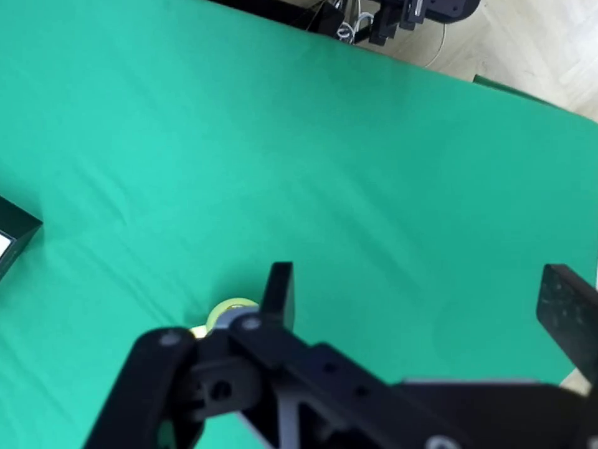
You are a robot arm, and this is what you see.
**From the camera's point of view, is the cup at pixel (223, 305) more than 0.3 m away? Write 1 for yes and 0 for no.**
1

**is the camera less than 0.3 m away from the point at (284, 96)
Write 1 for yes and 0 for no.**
0

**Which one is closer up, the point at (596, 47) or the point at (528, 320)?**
The point at (528, 320) is nearer.

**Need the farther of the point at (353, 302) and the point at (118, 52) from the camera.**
The point at (353, 302) is the more distant one.

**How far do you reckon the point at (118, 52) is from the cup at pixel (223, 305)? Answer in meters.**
~0.339 m

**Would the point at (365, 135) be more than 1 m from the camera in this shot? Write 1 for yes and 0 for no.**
0

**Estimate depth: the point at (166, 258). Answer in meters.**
About 0.629 m from the camera.

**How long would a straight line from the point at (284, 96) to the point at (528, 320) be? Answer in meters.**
Approximately 0.528 m.

